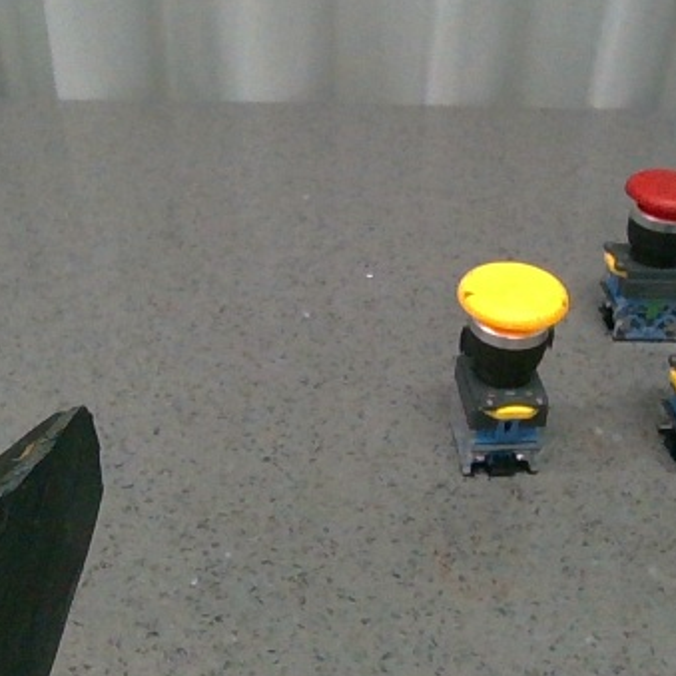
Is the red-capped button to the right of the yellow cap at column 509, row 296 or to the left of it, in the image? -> Right
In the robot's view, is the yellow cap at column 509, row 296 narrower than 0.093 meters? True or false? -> True
